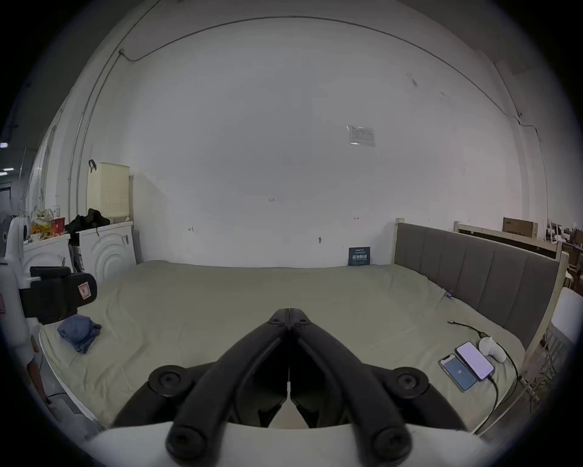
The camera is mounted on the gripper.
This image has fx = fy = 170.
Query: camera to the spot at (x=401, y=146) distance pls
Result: 111.7 centimeters
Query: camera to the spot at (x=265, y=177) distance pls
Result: 115.5 centimeters
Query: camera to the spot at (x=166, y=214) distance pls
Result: 117.4 centimeters
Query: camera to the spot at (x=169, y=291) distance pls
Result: 71.4 centimeters
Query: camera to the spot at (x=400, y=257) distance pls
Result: 106.2 centimeters
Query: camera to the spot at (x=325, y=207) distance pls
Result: 118.8 centimeters
